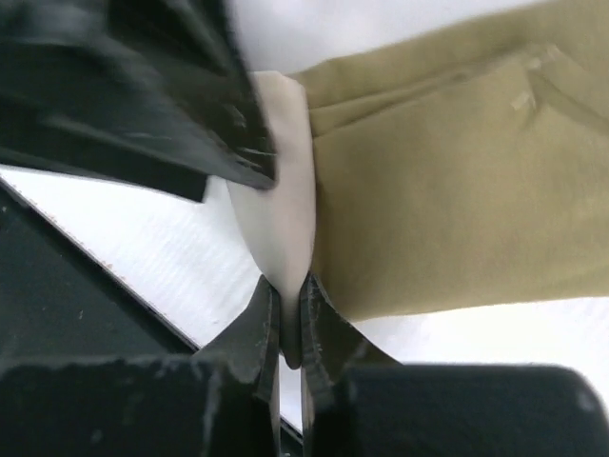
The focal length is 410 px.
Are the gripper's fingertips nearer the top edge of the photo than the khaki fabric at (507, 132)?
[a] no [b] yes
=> a
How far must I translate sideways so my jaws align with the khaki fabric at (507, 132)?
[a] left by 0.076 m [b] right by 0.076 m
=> b
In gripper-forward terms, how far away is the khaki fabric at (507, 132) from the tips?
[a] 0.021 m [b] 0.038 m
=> b
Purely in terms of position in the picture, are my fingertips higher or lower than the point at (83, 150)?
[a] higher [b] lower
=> b
